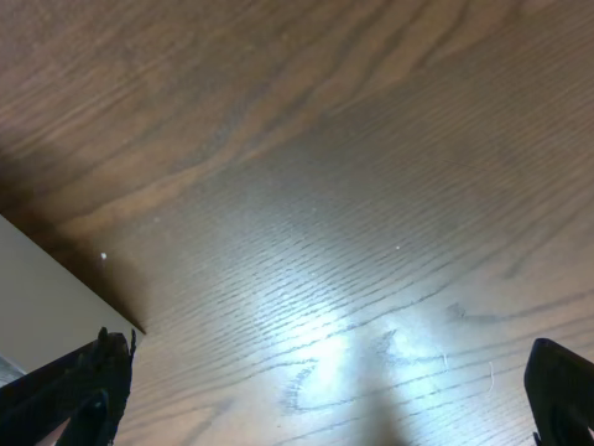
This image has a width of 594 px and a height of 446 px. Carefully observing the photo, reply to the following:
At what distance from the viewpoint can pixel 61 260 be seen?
33.5 cm

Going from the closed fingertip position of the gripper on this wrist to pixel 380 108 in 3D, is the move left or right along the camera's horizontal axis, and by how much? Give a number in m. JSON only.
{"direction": "right", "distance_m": 0.052}

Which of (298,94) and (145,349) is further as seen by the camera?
(145,349)

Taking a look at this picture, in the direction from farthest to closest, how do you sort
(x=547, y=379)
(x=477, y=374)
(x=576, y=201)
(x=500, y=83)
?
(x=477, y=374) → (x=576, y=201) → (x=500, y=83) → (x=547, y=379)

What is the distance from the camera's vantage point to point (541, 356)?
0.281 feet

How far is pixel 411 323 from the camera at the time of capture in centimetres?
33.0

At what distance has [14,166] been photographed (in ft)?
1.03

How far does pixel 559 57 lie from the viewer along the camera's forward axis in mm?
259

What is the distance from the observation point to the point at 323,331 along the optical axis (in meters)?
0.34

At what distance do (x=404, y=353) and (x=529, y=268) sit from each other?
0.409ft

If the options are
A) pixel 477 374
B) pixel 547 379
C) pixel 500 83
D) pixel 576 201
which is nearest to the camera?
pixel 547 379

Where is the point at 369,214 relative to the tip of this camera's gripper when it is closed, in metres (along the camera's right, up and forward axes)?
(0.049, 0.041, 0.209)

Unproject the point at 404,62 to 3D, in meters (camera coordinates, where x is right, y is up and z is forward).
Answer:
(0.074, 0.110, 0.269)

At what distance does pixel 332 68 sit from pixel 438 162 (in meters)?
0.10

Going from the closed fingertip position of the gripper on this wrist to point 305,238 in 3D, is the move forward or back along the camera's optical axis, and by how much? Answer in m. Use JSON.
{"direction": "forward", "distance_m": 0.219}

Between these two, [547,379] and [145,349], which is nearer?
[547,379]

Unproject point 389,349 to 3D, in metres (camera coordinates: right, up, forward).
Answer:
(0.079, -0.109, 0.339)

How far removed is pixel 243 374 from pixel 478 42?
0.32m

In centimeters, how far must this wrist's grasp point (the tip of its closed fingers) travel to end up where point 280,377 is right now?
28.0

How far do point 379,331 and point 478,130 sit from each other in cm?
17.8

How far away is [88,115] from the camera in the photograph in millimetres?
297

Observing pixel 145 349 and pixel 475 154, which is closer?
pixel 475 154

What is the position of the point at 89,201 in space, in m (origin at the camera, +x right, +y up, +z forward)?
(-0.157, 0.017, 0.317)

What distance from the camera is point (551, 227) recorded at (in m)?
0.30

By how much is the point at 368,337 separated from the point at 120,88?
26.9 cm

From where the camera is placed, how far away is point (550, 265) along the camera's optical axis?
30.5 centimetres

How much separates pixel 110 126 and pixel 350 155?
0.17m
